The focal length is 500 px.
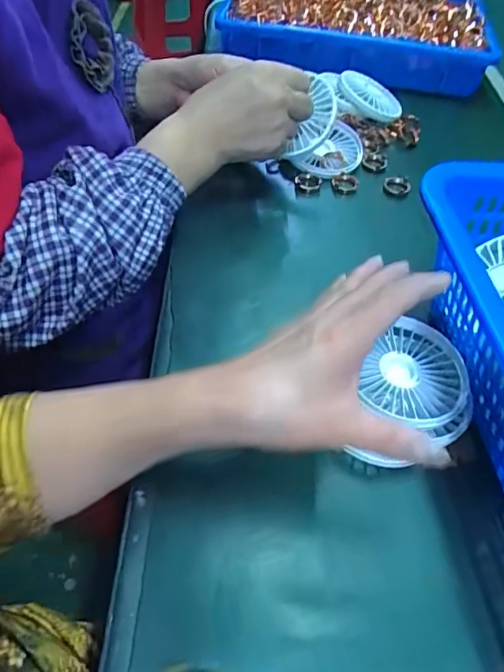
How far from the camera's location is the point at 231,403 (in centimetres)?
25.6

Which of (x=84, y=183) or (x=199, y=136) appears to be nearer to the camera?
(x=84, y=183)

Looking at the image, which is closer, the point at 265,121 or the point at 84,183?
the point at 84,183

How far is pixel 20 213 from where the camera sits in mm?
341

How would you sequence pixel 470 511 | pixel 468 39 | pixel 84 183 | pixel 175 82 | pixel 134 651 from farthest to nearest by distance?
1. pixel 468 39
2. pixel 175 82
3. pixel 84 183
4. pixel 470 511
5. pixel 134 651

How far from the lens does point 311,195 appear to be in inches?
20.71

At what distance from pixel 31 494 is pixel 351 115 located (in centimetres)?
53.3

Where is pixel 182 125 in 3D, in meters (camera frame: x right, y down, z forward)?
(-0.060, -0.182, 0.424)

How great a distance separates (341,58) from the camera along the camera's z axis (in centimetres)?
67.1

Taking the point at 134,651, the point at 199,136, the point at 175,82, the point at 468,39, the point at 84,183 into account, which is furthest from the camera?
the point at 468,39

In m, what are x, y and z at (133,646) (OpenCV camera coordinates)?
(-0.062, 0.163, 0.263)

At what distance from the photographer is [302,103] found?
43.6 centimetres

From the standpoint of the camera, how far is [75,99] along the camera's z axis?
0.387 metres

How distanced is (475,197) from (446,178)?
28mm

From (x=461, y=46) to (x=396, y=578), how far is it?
65.3 centimetres

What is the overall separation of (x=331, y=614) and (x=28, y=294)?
0.285 metres

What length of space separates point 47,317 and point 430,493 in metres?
0.306

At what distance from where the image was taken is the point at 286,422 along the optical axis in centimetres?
25.6

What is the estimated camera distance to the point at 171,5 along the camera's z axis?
7.088 feet

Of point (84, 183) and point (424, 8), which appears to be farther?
point (424, 8)

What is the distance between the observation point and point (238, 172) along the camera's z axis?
0.483m

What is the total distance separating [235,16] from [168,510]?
65.8 cm

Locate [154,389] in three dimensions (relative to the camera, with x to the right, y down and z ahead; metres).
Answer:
(-0.054, 0.030, 0.276)
